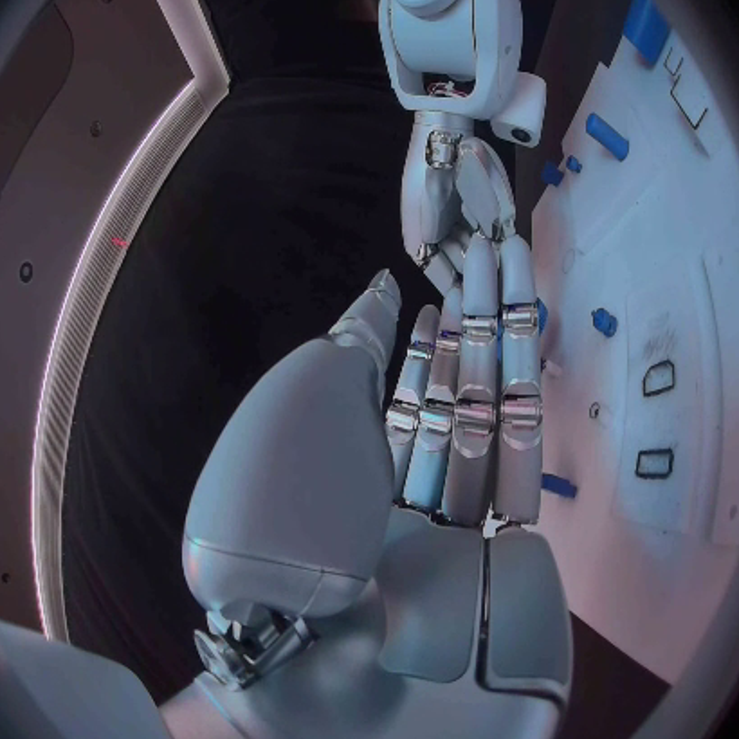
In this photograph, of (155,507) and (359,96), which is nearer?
(155,507)

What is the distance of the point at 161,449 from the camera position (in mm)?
609

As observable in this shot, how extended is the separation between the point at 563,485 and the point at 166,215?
1352 millimetres

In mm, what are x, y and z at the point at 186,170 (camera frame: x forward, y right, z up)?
(813, -855, 758)

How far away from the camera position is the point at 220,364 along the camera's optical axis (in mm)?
650

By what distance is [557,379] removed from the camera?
190mm

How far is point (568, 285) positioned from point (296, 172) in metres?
0.872

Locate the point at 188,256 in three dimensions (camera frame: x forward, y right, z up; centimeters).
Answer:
(71.8, -66.3, 33.2)

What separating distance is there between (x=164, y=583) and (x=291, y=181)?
1.206 meters

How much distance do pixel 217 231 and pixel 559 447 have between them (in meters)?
1.004

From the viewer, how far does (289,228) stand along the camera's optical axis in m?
0.711

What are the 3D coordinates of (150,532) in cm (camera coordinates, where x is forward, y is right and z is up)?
(55.7, -73.1, -45.4)

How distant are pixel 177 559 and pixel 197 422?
38.2 cm

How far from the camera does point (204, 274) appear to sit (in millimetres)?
700

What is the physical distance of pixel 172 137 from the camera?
2.622ft

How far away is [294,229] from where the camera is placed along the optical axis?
27.90 inches

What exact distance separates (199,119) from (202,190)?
0.586m

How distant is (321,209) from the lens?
2.351 feet

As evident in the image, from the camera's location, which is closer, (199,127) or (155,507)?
(155,507)

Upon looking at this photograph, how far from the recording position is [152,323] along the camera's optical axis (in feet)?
2.238
